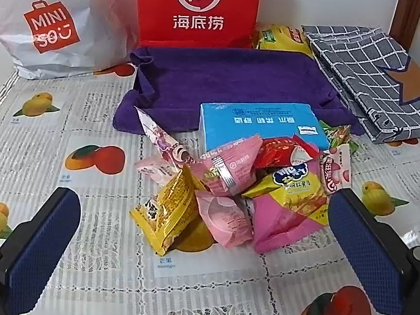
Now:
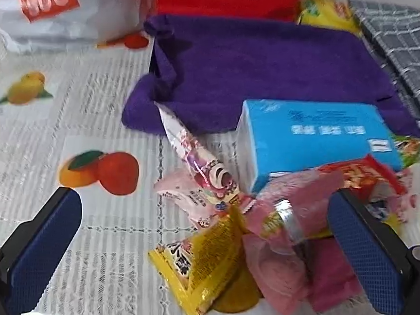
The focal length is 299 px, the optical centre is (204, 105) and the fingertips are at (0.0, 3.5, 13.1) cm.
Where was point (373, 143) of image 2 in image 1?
[302, 129]
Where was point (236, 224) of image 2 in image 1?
[188, 178]
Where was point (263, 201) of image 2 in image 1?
[205, 159]
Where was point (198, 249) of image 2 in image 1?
[162, 196]
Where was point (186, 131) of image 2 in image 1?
[157, 125]
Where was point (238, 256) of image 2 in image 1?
[193, 205]
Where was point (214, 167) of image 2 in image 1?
[176, 147]
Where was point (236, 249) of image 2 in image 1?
[190, 198]
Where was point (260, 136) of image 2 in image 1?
[209, 125]
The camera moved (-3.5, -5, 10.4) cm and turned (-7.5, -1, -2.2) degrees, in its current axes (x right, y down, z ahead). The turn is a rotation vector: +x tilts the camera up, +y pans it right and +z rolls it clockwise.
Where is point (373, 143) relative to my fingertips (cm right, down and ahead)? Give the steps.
In image 1: (302, 129)
Lens distortion: too large to triangulate
Estimated depth ≈ 25.4 cm
Right of the camera ≈ 16.3 cm
Down from the camera ≈ 3.7 cm
Offset = (right, down, depth) − fingertips = (16.3, 3.7, 25.4) − (0.0, 3.5, 13.1) = (16.3, 0.2, 12.3) cm
Between the fingers? no
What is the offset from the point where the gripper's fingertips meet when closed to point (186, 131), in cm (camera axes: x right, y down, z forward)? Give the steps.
In image 1: (157, 125)
Lens distortion: small
Without the rotation = (157, 125) rotated by (7.5, 1, 2.2) degrees = (162, 84)
Disparity in y = 84 − 131 = -47 px
Pixels from centre = 84 − 105 = -21 px
Depth = (focal length × move down − pixels from centre × move ahead) / disparity = (299 × (-5) − (-21) × 10.4) / (-47) = (-1495 − (-218.4)) / (-47) = -1276.6 / (-47) = 27.2 cm
Right of the camera = (x − centre x) × depth / focal length = (186 − 204) × 27.2 / 299 = -1.6 cm
Down from the camera = (y − centre y) × depth / focal length = (131 − 105) × 27.2 / 299 = 2.4 cm
Offset = (right, down, depth) − fingertips = (-1.6, 2.4, 27.2) − (0.0, 3.5, 13.1) = (-1.6, -1.1, 14.1) cm
Between the fingers? no
